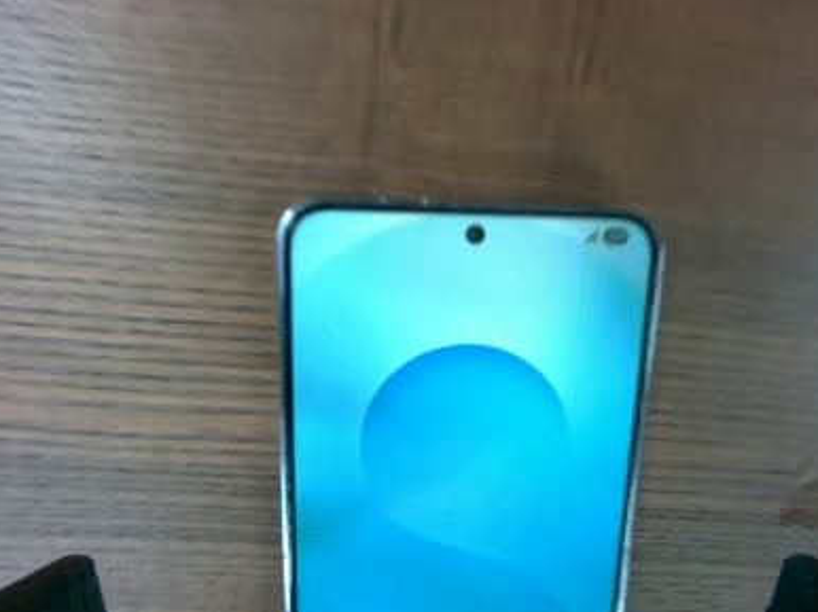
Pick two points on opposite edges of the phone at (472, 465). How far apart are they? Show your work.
True size ≈ 7.0 cm
Edge pixels: (282, 465), (636, 465)
Size in pixels = 636 − 282 = 354 px
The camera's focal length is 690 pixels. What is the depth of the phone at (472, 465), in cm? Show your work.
Depth = focal length × true size / size in pixels = 690 × 7.0 / 354 = 13.6 cm
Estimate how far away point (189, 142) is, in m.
0.123
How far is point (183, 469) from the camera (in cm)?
13.7
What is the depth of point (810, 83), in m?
0.131
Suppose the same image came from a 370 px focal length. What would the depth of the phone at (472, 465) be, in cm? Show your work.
Depth = focal length × true size / size in pixels = 370 × 7.0 / 354 = 7.3 cm
